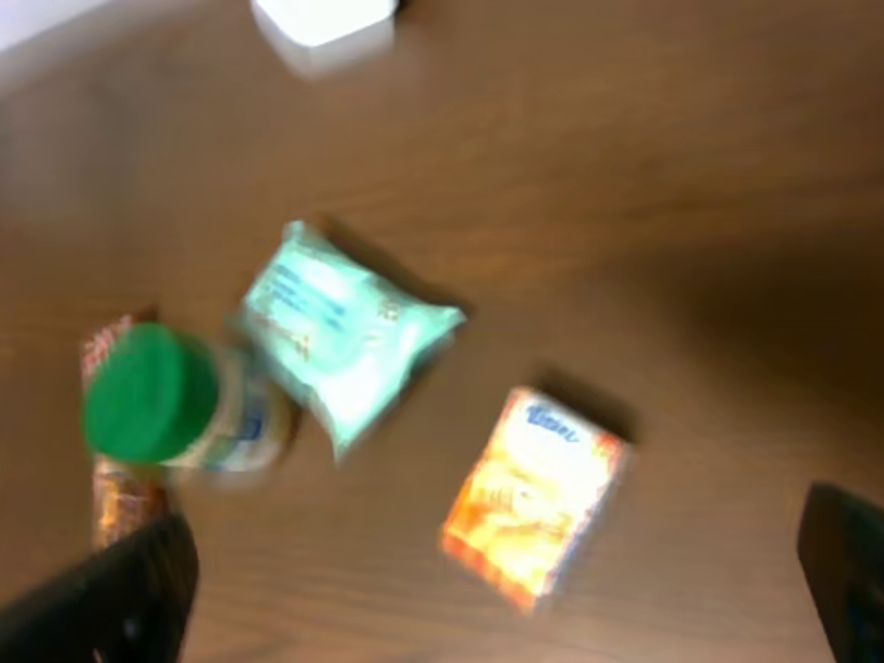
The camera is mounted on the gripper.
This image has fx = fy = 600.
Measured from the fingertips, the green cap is 9.1 inches away.
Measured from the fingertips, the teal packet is 8.8 inches away.
